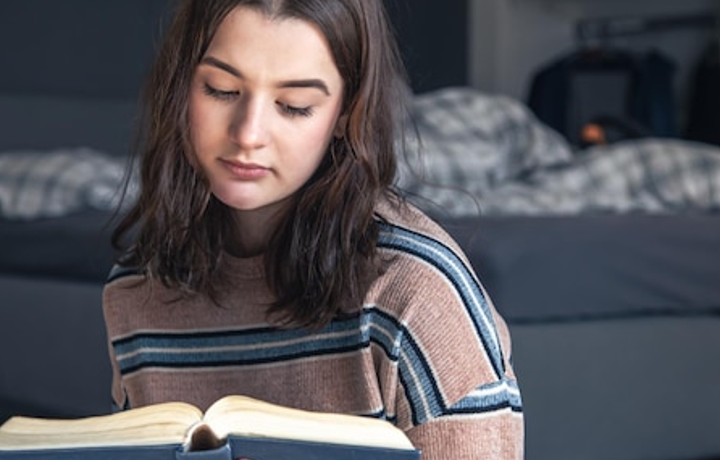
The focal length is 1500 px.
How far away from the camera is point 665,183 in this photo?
12.0 ft

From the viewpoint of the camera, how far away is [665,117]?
570 cm

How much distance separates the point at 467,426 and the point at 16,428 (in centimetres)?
31

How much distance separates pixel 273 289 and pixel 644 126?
186 inches

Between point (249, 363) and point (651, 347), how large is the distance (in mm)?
1891

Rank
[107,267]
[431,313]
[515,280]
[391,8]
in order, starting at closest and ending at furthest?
[431,313] → [515,280] → [107,267] → [391,8]

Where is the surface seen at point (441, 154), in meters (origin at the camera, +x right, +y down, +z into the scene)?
(0.22, -0.20, 3.97)

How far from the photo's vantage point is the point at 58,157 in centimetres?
393

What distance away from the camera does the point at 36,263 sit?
374 cm

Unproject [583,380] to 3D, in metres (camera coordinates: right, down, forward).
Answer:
(0.42, 0.28, 2.82)

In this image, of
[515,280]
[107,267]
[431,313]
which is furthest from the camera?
[107,267]

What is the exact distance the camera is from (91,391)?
11.5ft

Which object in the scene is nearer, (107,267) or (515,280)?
(515,280)

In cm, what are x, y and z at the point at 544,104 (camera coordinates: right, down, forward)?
(72, -49, 585)

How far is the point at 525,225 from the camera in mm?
2782

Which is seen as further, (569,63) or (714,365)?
(569,63)

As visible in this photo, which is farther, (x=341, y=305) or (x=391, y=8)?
(x=391, y=8)

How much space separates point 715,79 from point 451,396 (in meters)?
4.68

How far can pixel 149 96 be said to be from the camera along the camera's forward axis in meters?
1.17

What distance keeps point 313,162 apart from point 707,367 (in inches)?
83.1

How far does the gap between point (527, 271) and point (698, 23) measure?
319 centimetres

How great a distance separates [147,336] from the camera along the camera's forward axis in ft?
4.03

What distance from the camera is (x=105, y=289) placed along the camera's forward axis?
1.29m
